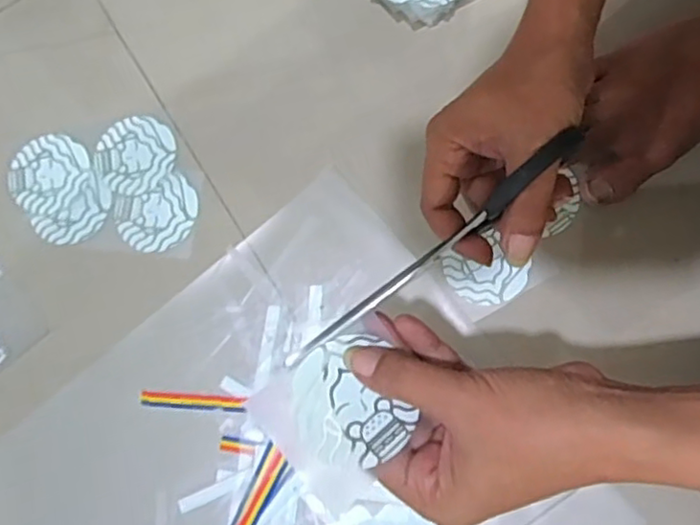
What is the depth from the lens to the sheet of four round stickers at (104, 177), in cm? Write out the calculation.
Edge pixels: (8, 188), (198, 188)
Physical size across the view ≈ 15.8 cm
Apparent size = 198 - 8 = 190 px
Focal length ≈ 640 px
Depth = focal length × physical size / apparent size = 640 × 15.8 / 190 = 53.2 cm
